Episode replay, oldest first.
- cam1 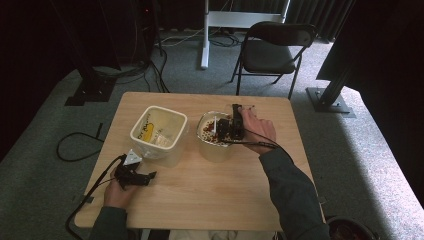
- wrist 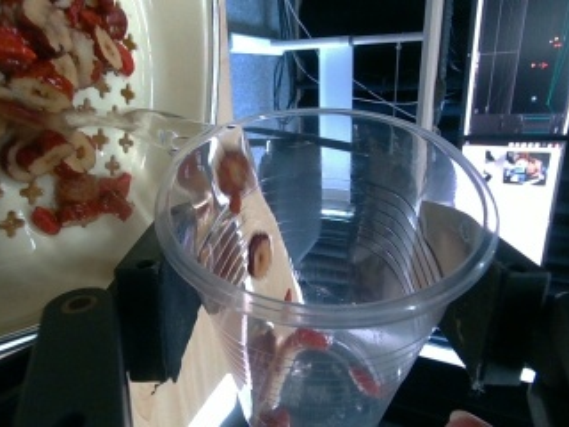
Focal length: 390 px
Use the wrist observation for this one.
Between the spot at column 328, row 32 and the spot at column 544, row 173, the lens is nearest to the spot at column 544, row 173.
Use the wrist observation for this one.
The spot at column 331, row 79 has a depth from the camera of 1.7 meters.
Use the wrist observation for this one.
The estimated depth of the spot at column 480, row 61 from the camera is 1.5 meters.
